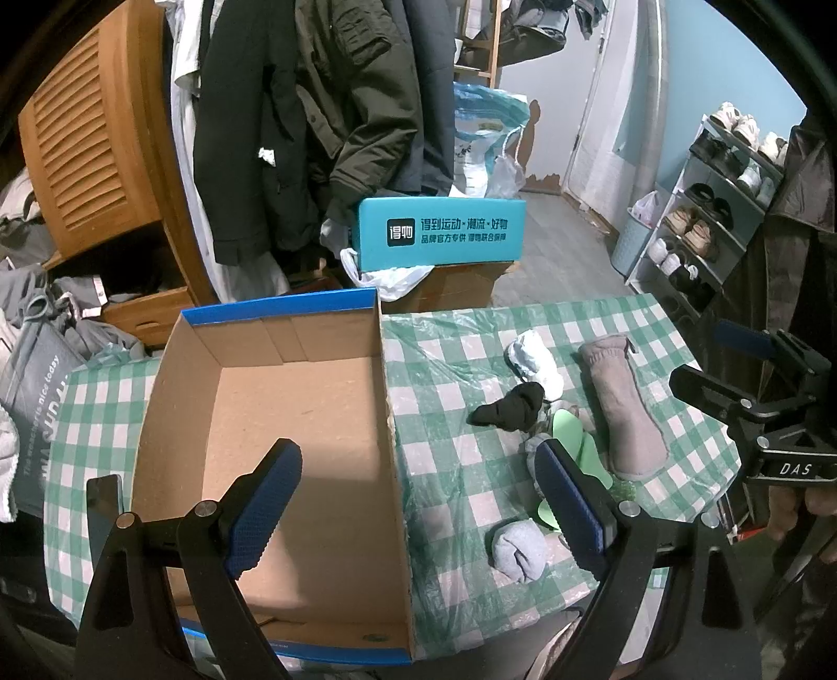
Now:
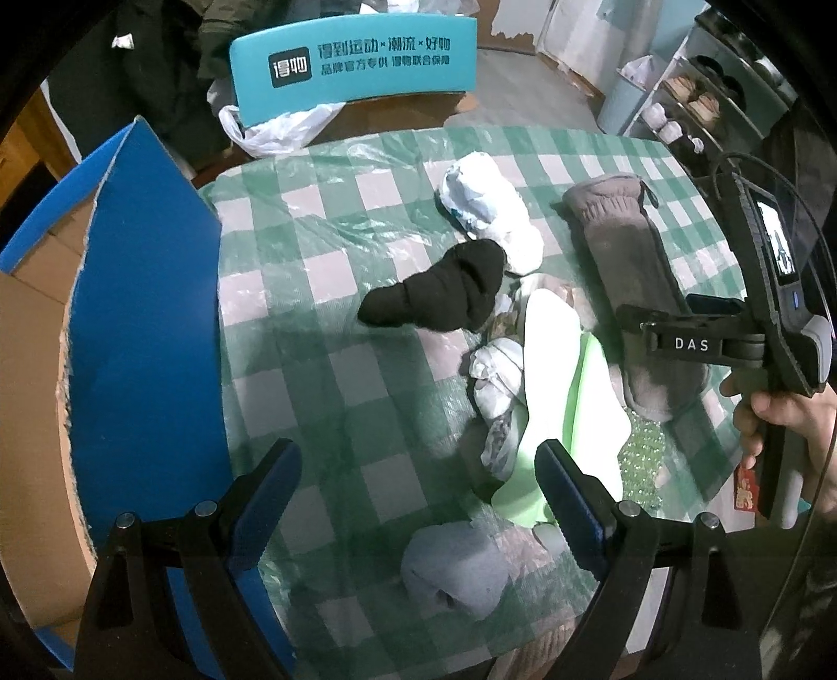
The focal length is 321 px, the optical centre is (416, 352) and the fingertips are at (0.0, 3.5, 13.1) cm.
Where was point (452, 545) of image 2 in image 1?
[520, 527]
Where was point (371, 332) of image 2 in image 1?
[473, 428]
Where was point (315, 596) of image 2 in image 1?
[438, 568]
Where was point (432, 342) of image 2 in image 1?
[504, 436]
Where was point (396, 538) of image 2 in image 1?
[485, 535]
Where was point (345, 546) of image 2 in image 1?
[458, 538]
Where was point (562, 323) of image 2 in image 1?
[572, 426]
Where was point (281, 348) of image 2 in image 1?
[427, 431]
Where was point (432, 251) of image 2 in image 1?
[503, 387]
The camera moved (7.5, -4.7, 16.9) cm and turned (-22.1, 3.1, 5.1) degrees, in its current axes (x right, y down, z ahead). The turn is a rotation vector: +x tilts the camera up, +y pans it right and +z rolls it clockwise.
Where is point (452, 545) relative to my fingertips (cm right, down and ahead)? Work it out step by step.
In image 1: (520, 527)
Lens distortion: too large to triangulate
Depth ≈ 13.2 cm
Right of the camera ≈ 1.7 cm
Down from the camera ≈ 9.2 cm
Offset = (right, down, depth) - fingertips = (1.7, 9.2, 13.2) - (0.0, 3.5, 13.1) = (1.7, 5.7, 0.1) cm
Between the fingers? no
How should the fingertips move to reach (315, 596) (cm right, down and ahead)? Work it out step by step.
In image 1: (438, 568)
Lens distortion: too large to triangulate
Depth ≈ 13.6 cm
Right of the camera ≈ -5.7 cm
Down from the camera ≈ 13.7 cm
Offset = (right, down, depth) - fingertips = (-5.7, 13.7, 13.6) - (0.0, 3.5, 13.1) = (-5.7, 10.2, 0.5) cm
Between the fingers? no
